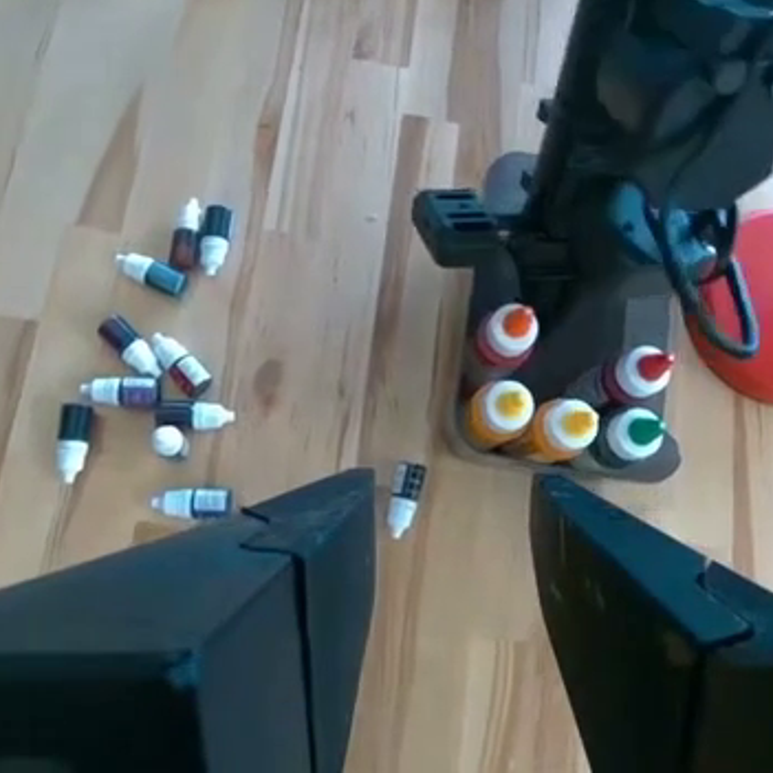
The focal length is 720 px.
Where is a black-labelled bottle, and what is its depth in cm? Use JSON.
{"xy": [120, 390], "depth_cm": 45.2}
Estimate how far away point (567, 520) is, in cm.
8.7
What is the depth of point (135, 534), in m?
0.449
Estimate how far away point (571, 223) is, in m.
0.379
